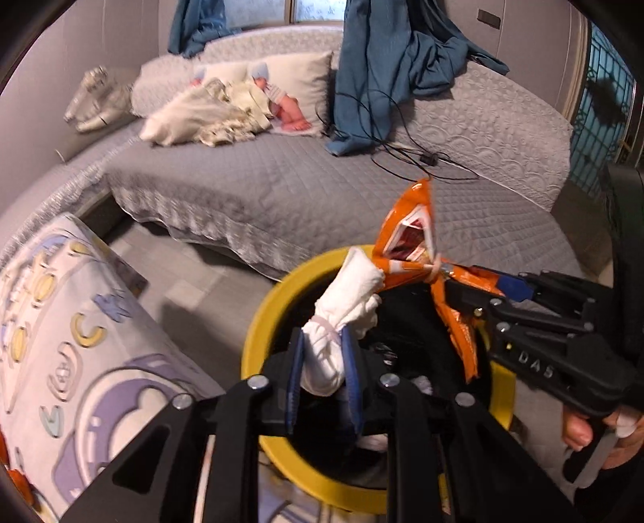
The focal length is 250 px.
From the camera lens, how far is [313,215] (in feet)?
1.733

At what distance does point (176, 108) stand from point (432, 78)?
37.27 inches

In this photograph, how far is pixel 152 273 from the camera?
877 mm

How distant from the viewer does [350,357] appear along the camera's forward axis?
94 millimetres

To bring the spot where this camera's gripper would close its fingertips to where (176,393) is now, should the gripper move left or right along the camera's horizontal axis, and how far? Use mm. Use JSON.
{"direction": "left", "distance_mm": 125}

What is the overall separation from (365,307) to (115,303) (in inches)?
10.98

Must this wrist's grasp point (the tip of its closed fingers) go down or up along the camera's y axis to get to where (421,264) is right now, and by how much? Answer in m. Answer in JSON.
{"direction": "up", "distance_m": 0.041}

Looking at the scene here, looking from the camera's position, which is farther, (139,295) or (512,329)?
(139,295)

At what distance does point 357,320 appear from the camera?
0.415ft

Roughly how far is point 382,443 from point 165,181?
86.1 cm

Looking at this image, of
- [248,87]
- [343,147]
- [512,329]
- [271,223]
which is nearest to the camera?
[512,329]

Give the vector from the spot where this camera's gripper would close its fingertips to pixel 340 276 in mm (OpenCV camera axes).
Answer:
(10, -33, 6)

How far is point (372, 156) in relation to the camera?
0.723 meters

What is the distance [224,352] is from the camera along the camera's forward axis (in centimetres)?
71.6

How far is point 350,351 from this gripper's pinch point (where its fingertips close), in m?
0.035

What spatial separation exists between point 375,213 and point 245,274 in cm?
59.2

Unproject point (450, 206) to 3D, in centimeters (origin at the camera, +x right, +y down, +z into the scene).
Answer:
(32.9, -17.4, 56.1)

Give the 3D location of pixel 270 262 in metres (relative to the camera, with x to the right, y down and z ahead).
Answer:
(-0.139, -0.029, 0.649)

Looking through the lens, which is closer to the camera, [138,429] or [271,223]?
[138,429]

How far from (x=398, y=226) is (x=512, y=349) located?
0.380ft

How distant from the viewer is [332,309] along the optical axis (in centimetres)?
12.8

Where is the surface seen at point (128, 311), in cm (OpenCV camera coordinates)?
(-23.0, 4.4, 22.4)

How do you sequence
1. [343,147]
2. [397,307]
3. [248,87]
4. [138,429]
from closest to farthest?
1. [138,429]
2. [397,307]
3. [343,147]
4. [248,87]

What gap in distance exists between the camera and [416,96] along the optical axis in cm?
70.3

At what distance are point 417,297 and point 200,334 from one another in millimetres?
716

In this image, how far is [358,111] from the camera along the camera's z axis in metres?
0.768

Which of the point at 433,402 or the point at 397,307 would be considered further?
the point at 397,307
